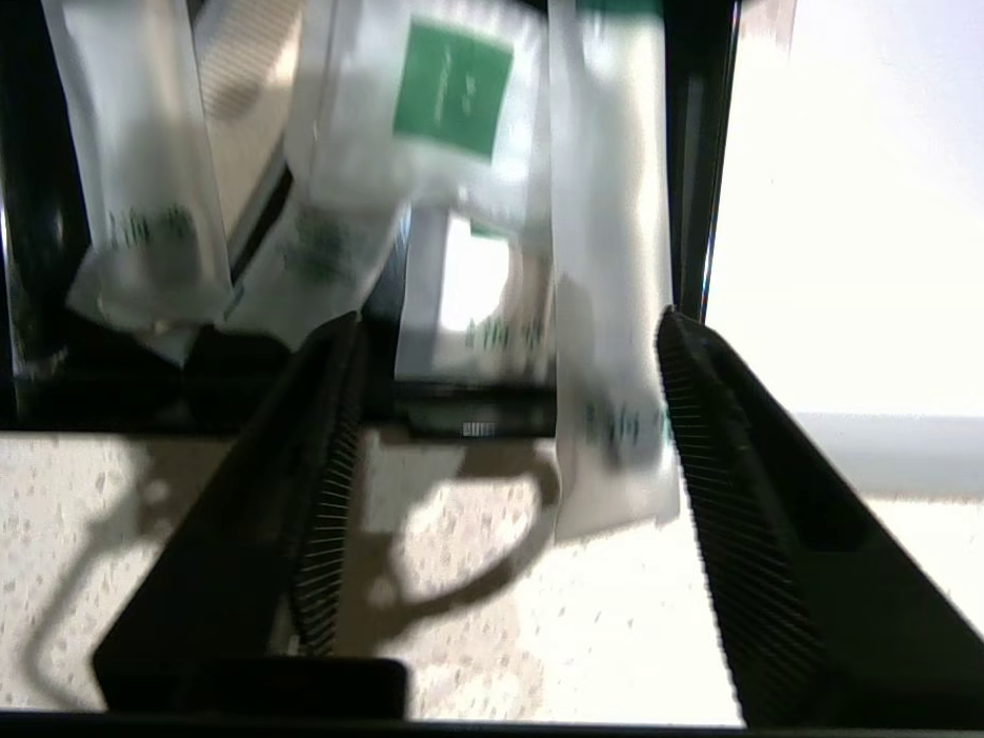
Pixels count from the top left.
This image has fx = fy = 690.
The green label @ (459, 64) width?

approximately 26 millimetres

